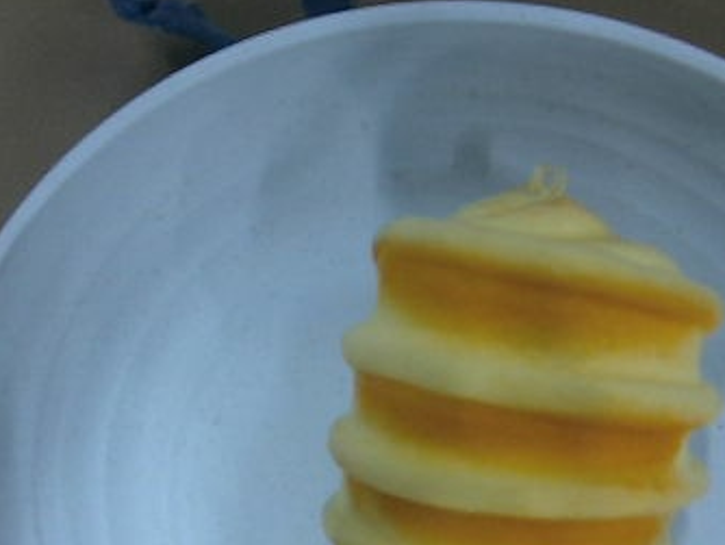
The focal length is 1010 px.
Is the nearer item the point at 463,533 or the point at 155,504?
the point at 463,533

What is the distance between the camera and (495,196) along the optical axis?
0.18 m

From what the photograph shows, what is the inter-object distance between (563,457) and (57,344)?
0.10m

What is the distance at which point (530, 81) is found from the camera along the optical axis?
173 mm

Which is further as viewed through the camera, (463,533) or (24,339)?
(24,339)

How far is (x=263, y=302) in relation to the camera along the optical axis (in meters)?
0.20

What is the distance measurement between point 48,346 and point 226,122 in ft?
0.18

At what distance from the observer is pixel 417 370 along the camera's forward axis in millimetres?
154

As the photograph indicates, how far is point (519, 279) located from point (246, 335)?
0.07 metres

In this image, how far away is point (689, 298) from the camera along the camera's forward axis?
15.7cm

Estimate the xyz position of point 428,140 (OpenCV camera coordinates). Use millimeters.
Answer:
(12, -24, 184)

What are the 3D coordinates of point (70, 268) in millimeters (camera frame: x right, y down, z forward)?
(-53, -1, 184)

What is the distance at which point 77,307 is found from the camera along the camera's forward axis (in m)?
0.19

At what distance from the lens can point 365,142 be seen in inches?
7.21

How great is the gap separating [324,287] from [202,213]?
0.03m

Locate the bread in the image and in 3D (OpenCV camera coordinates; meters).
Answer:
(509,513), at (0.022, 0.036, 0.150)

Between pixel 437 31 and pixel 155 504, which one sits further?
pixel 155 504

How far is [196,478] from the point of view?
0.21 metres
